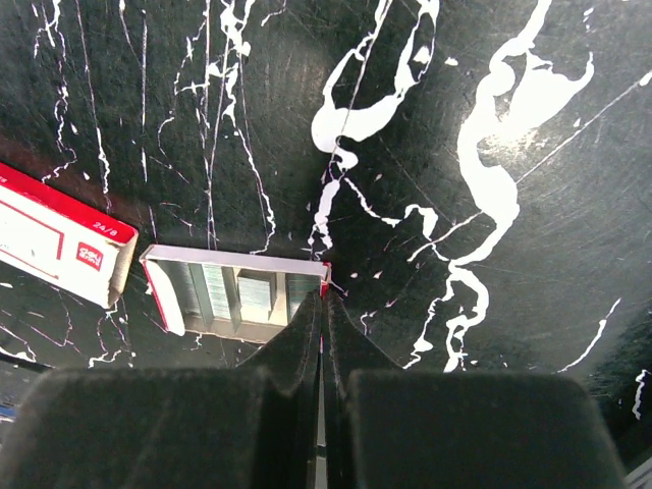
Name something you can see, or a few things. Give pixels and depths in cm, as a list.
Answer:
- grey inner tray (234, 295): 15.6 cm

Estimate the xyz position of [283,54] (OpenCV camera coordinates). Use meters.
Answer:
(-0.011, -0.050, 0.102)

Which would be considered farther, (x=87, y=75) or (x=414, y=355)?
(x=414, y=355)

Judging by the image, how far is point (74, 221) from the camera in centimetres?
13.6

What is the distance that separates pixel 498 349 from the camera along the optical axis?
152mm

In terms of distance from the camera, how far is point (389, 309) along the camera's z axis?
0.150 metres

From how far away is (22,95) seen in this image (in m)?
0.123

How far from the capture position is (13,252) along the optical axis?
0.493ft

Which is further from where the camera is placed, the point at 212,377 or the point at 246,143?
the point at 246,143

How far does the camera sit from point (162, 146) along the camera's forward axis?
0.125 m

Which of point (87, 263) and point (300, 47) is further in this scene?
point (87, 263)

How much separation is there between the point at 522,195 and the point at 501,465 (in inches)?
3.92

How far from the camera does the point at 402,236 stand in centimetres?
12.9

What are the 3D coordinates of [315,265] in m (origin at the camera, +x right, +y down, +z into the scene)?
(-0.004, 0.006, 0.141)

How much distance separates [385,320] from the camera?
0.153 meters

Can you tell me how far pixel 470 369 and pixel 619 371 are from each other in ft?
0.175

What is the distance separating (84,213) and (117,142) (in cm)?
3.2

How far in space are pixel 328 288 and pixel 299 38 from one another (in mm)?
81
